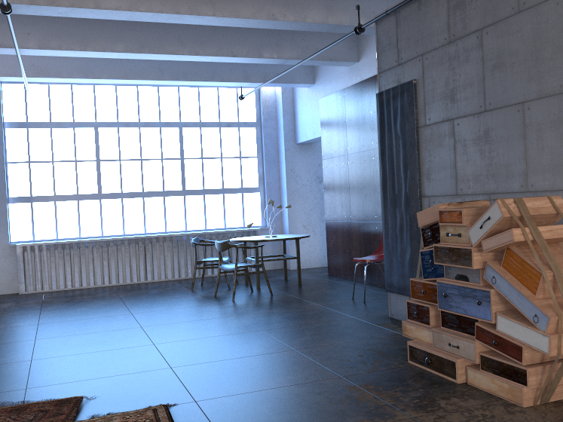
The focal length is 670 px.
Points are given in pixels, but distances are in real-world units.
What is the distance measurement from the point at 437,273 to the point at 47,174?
9.19 m

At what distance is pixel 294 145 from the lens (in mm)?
13324

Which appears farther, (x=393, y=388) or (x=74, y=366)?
(x=74, y=366)

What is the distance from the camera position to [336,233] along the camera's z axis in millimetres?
11470

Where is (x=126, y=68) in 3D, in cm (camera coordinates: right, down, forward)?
(-250, -233, 1118)

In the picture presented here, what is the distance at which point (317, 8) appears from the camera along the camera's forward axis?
7.97m

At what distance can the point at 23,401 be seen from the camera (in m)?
5.09

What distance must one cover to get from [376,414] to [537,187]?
83.6 inches

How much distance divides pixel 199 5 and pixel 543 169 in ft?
14.4

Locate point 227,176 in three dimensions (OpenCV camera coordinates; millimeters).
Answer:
(-1049, -681, 13434)

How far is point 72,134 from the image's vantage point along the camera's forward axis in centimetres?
1257

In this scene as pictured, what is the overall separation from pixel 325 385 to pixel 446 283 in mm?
1158

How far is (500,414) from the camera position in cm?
392

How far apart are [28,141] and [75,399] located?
844cm

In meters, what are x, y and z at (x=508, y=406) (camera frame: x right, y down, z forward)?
(1.42, 1.22, 4.05)

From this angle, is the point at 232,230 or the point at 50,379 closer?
the point at 50,379

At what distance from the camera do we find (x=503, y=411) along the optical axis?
157 inches

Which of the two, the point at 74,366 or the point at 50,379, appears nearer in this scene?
the point at 50,379

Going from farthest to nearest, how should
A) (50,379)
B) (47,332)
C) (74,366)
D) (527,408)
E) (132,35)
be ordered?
(132,35), (47,332), (74,366), (50,379), (527,408)

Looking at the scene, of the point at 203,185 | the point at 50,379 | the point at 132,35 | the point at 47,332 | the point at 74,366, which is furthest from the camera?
the point at 203,185

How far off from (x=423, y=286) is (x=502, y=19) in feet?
7.36

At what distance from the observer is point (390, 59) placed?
709 cm

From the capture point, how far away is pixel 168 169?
515 inches
